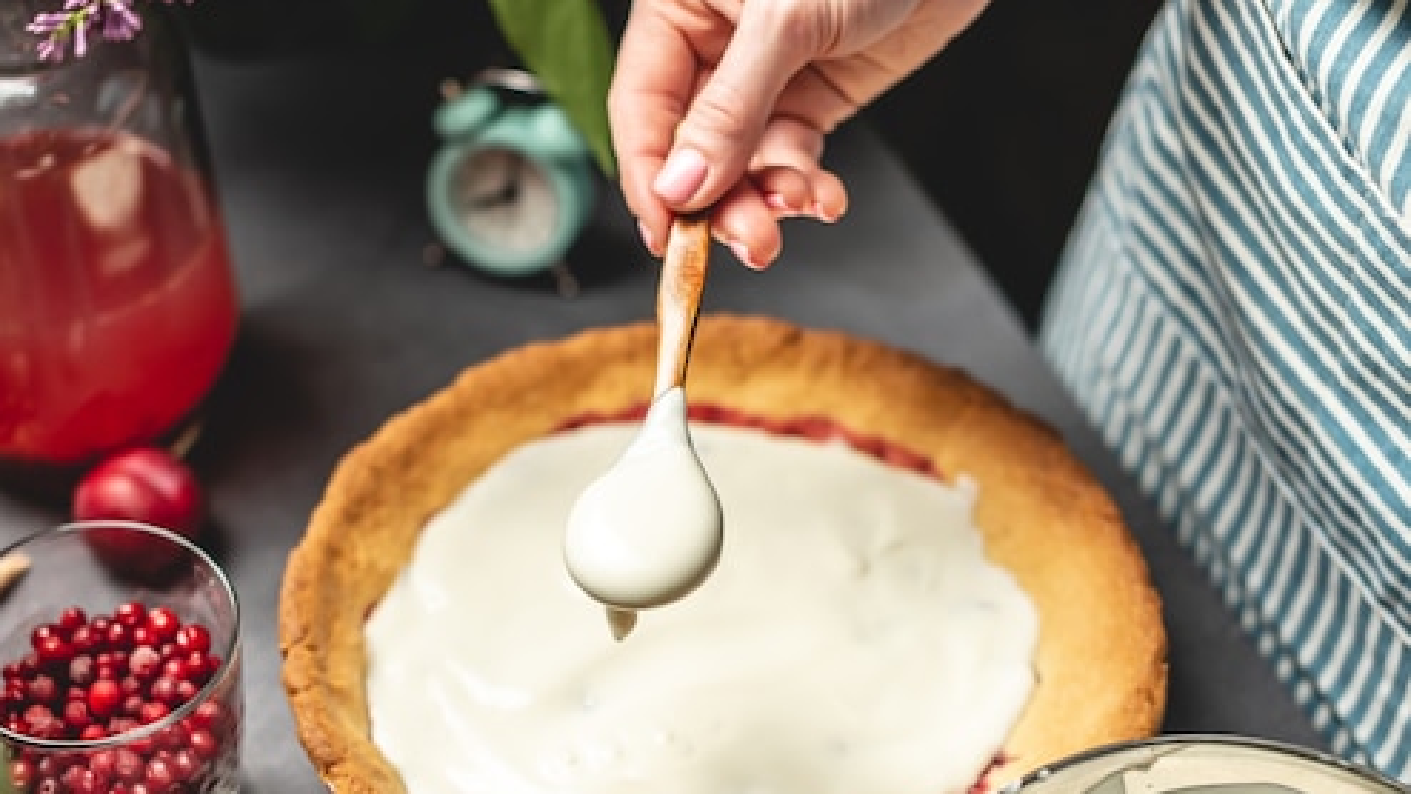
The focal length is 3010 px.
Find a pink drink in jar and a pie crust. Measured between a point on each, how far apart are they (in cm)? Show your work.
Pink drink in jar: pixel (58, 292), depth ≈ 90.8 cm
Pie crust: pixel (744, 384), depth ≈ 94.6 cm
Gap in the image plane ≈ 21.1 cm
Depth gap = 94.6 - 90.8 = 3.8 cm
Total distance = sqrt(gap in the image plane^2 + depth gap^2) = sqrt(21.1^2 + 3.8^2) = 21.4 cm
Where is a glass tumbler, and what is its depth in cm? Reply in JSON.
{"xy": [104, 712], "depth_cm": 83.1}
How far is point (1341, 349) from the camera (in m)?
0.86
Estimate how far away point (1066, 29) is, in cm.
119.6
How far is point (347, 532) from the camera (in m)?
0.89
